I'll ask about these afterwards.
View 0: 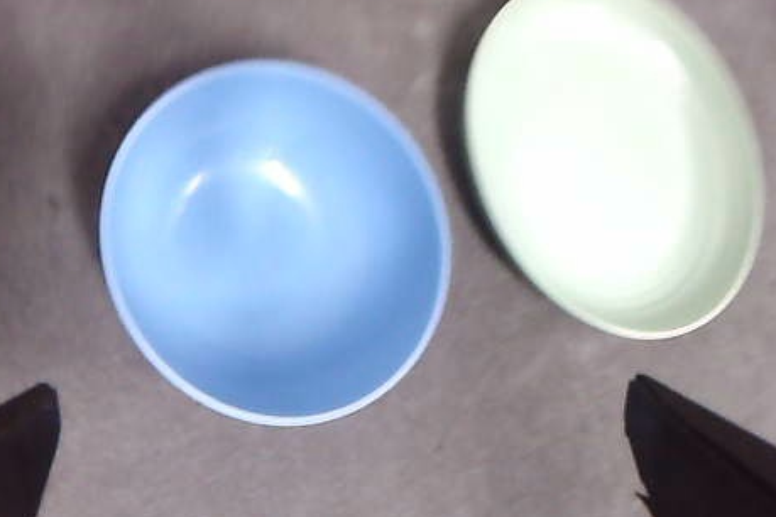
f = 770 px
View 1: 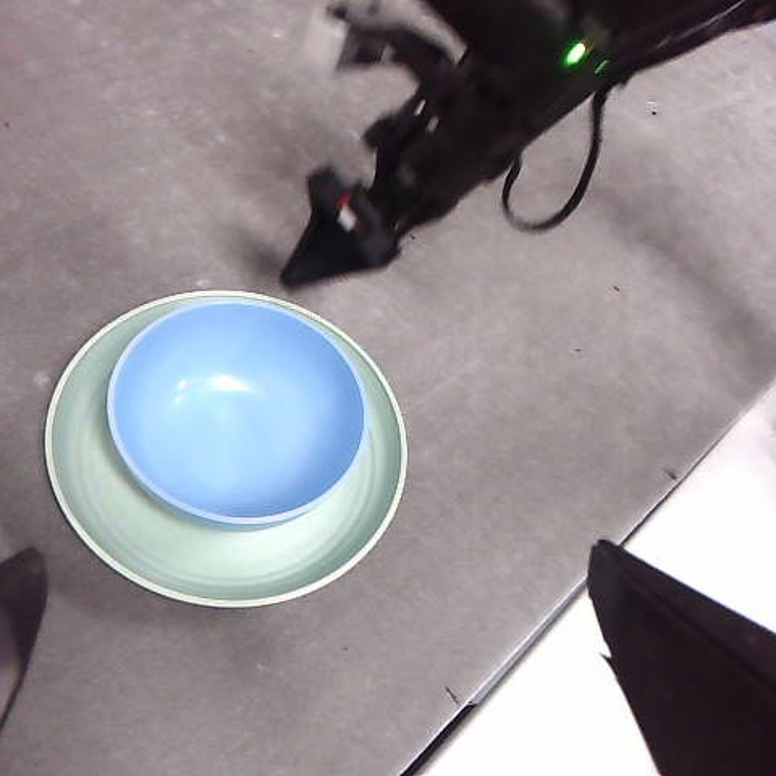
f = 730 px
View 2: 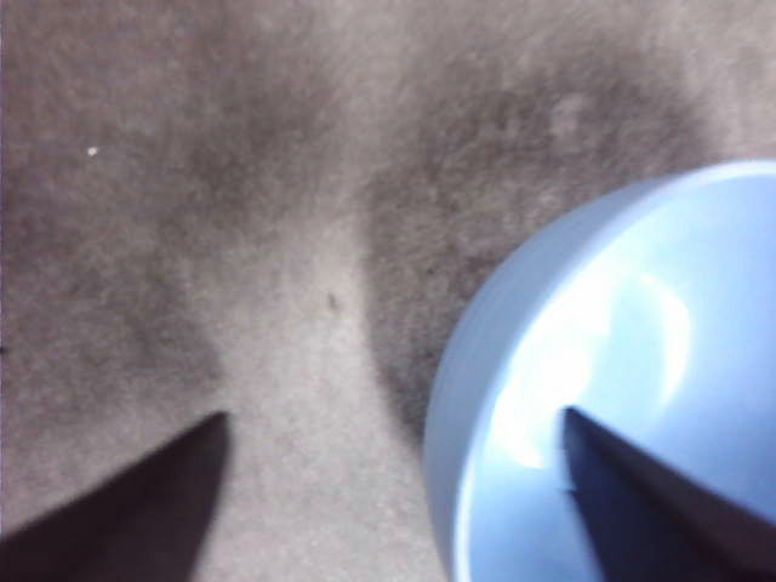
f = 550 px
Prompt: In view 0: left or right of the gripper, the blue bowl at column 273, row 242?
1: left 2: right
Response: 1

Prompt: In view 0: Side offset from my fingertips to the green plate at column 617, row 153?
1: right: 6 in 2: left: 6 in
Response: 1

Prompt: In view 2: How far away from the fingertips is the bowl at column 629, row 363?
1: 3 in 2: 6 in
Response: 1

